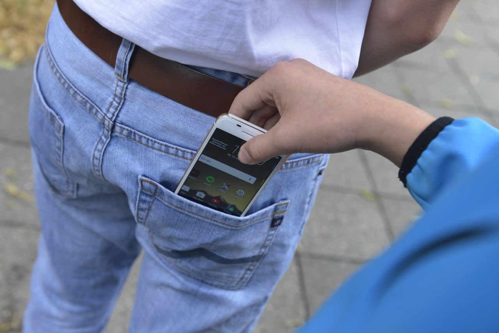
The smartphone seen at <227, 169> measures 7.2 centimetres across.
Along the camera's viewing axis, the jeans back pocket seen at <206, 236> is 69.0 centimetres out.
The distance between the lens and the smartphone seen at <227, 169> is 68.8 centimetres.
